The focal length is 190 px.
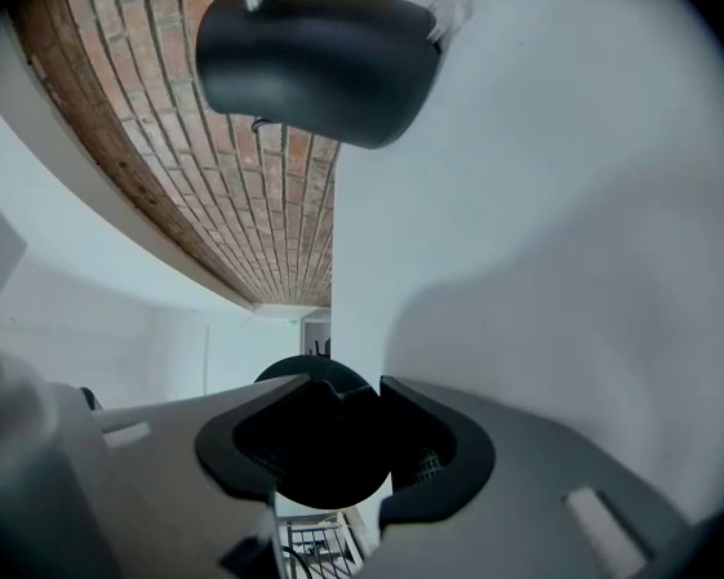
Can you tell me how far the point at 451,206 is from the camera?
85 mm

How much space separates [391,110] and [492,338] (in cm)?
13.8

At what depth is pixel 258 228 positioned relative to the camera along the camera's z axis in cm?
67.7

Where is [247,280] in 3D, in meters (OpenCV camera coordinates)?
(-0.904, -0.069, 1.382)

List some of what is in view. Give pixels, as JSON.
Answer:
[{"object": "teapot", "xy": [316, 59]}, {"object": "round black lid", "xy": [321, 437]}]

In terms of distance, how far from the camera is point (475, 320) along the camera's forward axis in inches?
2.86

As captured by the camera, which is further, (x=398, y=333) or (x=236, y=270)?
(x=236, y=270)

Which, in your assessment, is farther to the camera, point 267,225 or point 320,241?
point 320,241

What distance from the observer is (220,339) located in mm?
2295

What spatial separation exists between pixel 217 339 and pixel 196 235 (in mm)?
2286

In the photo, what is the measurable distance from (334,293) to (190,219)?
0.698 m

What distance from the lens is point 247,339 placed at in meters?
2.402

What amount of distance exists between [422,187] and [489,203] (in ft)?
0.166

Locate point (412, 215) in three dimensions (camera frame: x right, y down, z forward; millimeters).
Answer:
(32, -46, 117)

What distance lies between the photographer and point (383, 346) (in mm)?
151

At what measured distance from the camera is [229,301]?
1.495 m

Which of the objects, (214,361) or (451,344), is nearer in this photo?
(451,344)

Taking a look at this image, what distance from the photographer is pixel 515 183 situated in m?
0.053
